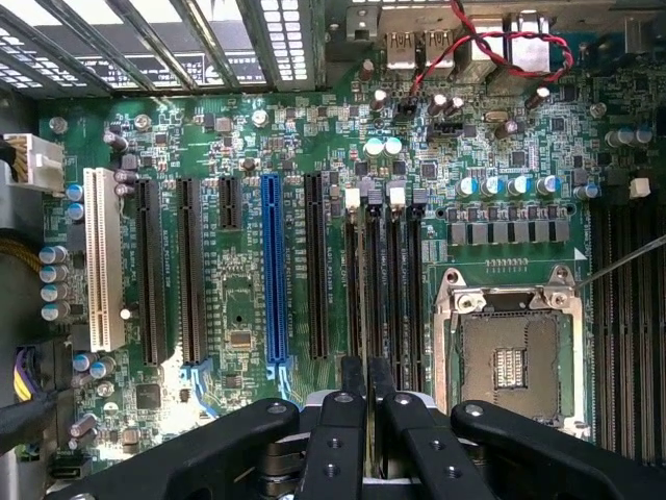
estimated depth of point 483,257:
8 inches
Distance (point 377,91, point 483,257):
4 inches
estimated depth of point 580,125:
8 inches
